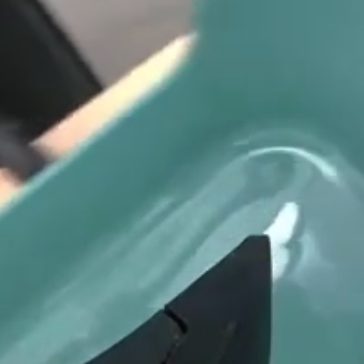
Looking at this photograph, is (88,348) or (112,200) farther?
(88,348)

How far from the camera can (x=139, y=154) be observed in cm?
22.8

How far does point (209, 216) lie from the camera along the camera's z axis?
26.6 centimetres

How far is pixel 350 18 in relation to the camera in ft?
0.572

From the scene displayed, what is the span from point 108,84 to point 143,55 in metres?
0.089

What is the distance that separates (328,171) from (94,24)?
3.350 ft

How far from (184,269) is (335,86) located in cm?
10.5

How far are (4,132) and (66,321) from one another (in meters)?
0.083

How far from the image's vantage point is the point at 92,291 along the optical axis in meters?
0.265

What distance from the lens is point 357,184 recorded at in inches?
10.09

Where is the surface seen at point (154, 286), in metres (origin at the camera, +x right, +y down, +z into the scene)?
(-0.011, 0.045, 0.263)

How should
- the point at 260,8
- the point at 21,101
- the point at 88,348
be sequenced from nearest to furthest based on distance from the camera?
the point at 260,8
the point at 88,348
the point at 21,101

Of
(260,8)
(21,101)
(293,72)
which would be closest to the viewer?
(260,8)

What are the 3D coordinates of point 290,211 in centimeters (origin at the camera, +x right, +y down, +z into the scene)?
(4.9, 1.3, 26.1)

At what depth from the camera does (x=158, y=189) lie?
26.1cm

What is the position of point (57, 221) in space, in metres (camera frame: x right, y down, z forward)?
(-0.044, 0.014, 0.227)

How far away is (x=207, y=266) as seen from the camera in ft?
0.860

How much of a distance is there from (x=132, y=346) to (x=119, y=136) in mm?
144

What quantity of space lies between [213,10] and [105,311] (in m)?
0.142

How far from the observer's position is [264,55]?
0.209m

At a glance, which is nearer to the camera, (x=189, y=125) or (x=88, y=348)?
(x=189, y=125)

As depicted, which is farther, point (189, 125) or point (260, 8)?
point (189, 125)

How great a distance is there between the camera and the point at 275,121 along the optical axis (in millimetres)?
258
